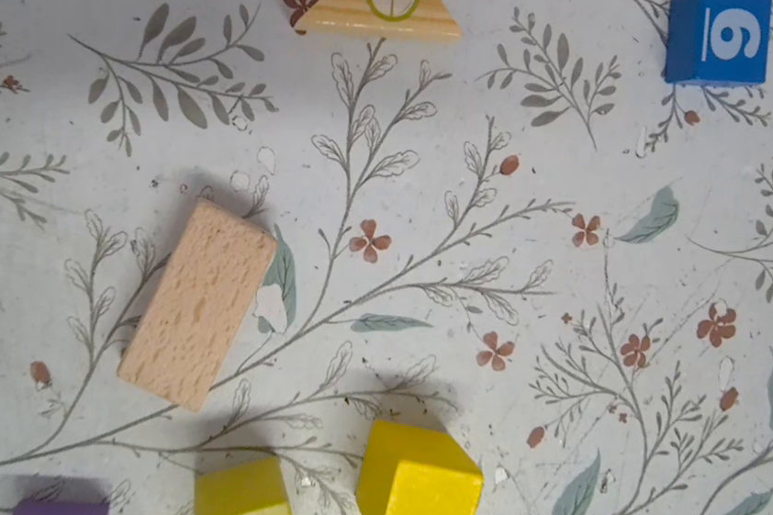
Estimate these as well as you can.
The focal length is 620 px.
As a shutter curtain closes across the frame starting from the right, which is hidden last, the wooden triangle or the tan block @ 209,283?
the tan block

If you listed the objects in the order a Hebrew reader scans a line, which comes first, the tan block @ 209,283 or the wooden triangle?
the wooden triangle

